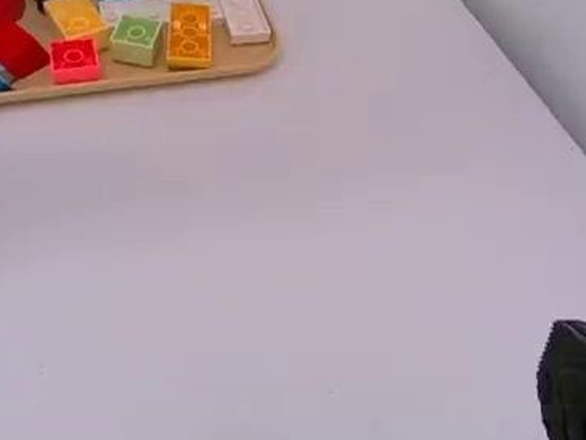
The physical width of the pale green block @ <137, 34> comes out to 0.035 metres.
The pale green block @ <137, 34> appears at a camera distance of 0.467 metres.
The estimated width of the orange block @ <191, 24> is 0.034 metres.
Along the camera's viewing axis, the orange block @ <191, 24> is 0.480 metres out.
